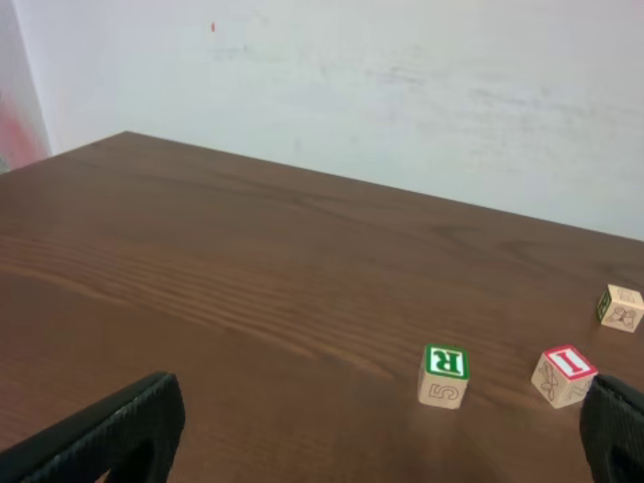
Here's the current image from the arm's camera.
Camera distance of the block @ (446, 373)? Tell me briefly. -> The camera is 11.6 in from the block @ (446, 373).
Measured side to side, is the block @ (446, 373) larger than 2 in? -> no
